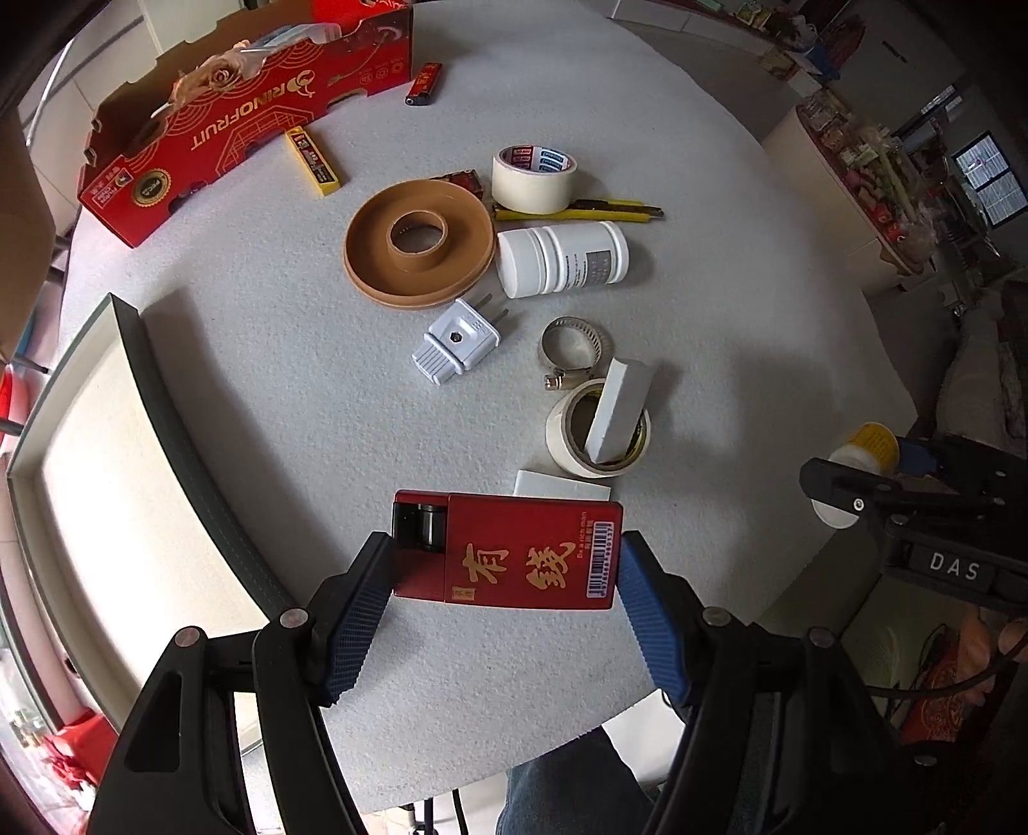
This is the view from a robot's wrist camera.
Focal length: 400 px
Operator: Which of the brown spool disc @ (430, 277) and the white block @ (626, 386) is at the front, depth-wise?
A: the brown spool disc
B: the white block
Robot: B: the white block
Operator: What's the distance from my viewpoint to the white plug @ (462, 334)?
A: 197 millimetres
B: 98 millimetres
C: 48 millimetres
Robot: A: 197 millimetres
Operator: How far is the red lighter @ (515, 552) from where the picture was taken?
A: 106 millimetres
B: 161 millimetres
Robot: A: 106 millimetres
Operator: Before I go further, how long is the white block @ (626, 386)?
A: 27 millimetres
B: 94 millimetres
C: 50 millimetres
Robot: C: 50 millimetres
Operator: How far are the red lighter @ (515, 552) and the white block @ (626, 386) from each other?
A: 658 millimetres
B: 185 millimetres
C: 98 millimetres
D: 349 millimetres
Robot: C: 98 millimetres
